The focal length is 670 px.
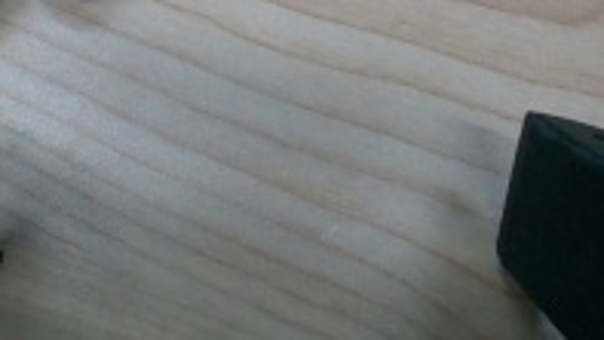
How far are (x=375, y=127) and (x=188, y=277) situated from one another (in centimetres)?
4.1

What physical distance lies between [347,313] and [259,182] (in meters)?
0.024

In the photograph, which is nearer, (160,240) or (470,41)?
(160,240)

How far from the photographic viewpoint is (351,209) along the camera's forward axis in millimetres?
111

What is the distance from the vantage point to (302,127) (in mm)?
115

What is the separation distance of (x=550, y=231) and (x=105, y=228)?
0.062 meters

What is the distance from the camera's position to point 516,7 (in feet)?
0.434

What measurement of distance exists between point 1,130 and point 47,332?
0.035 meters

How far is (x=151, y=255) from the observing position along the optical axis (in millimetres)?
102

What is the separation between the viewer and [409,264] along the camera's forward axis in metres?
0.108

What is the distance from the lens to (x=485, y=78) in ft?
0.408

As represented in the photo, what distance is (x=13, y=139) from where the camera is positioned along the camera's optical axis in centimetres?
10.6

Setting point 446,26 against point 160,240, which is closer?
point 160,240

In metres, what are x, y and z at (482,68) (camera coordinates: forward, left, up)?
(0.125, -0.032, 0.018)

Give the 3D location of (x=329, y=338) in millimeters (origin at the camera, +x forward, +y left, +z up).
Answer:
(102, -4, -25)

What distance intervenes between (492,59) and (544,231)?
0.046 m

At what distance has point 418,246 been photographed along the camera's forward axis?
0.360 feet

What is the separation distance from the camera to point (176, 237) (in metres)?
0.104

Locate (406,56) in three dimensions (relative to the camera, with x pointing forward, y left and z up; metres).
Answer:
(0.124, -0.018, 0.021)

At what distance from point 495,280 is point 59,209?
6.8 cm
